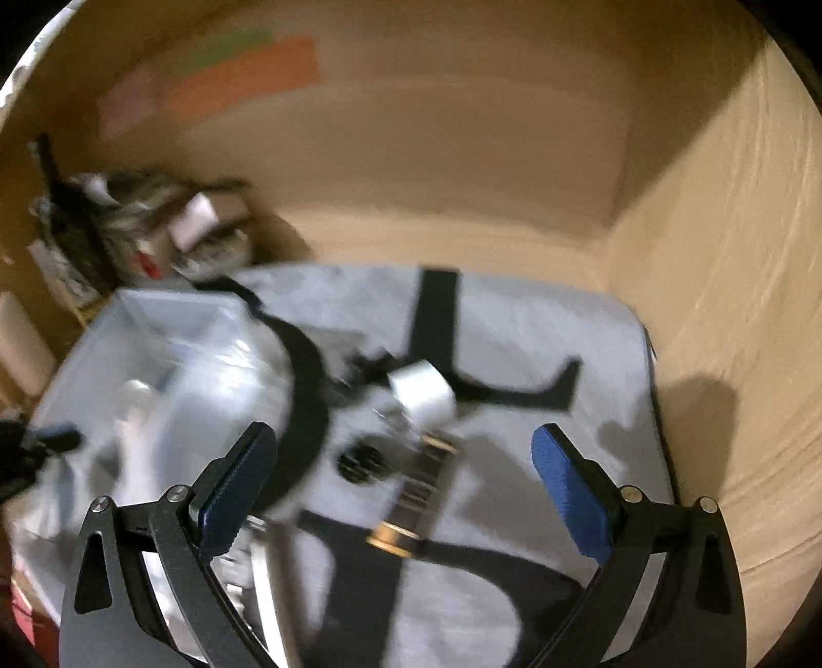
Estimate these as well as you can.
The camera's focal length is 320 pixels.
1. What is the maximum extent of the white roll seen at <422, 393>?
Probably 4.5 centimeters.
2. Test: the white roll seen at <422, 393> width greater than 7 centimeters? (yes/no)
No.
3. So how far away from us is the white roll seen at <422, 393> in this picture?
Close to 18.9 centimeters.
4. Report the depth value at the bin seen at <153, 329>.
23.7 centimeters, roughly.
